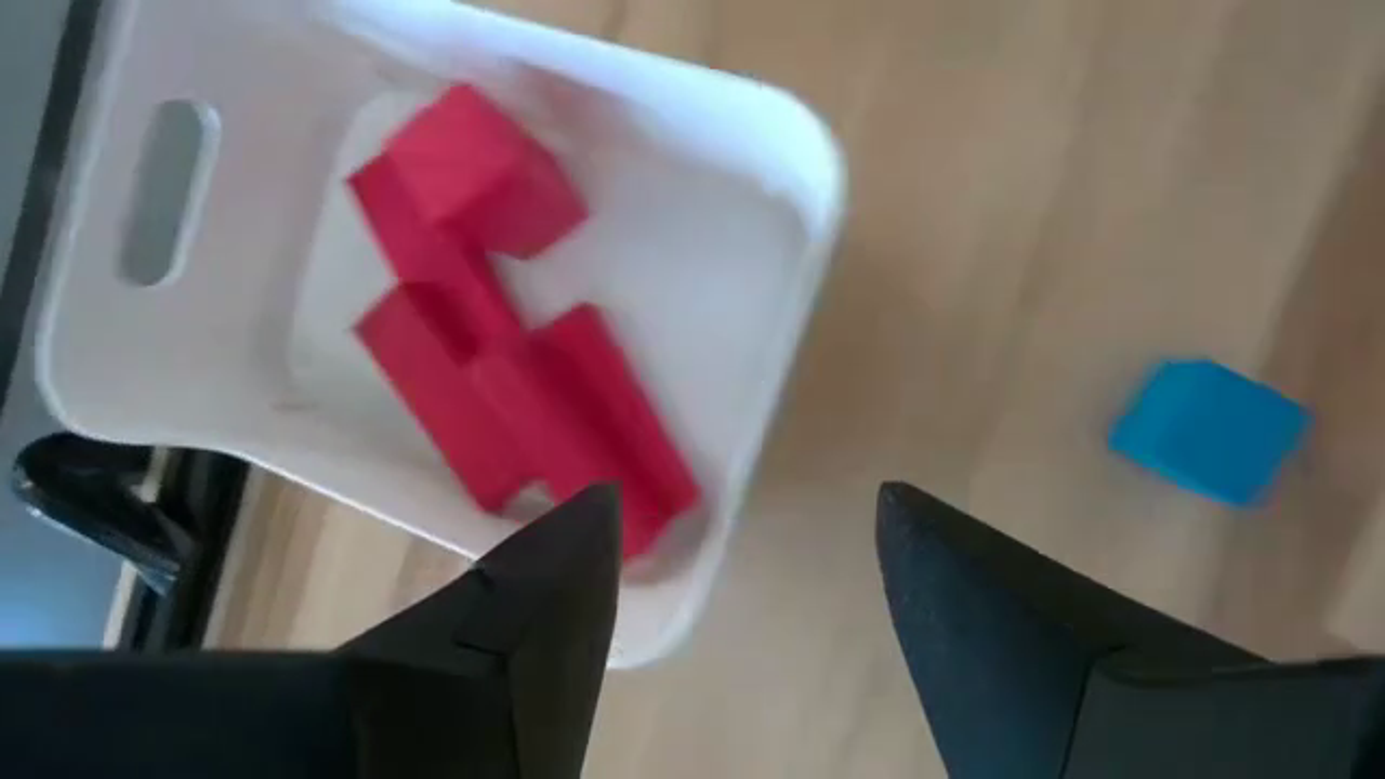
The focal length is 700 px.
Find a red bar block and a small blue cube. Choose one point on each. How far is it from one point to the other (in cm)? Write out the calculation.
Red bar block: pixel (420, 345), depth ≈ 22.4 cm
Small blue cube: pixel (1208, 429), depth ≈ 18.4 cm
Gap in the image plane ≈ 22.6 cm
Depth gap = 22.4 − 18.4 = 4.0 cm
Total distance = √(gap in the image plane² + depth gap²) = √(22.6² + 4.0²) = 23.0 cm
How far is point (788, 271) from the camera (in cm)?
23.2
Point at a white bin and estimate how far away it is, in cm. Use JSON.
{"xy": [208, 360], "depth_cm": 23.7}
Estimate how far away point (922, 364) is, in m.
0.226
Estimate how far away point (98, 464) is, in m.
0.267
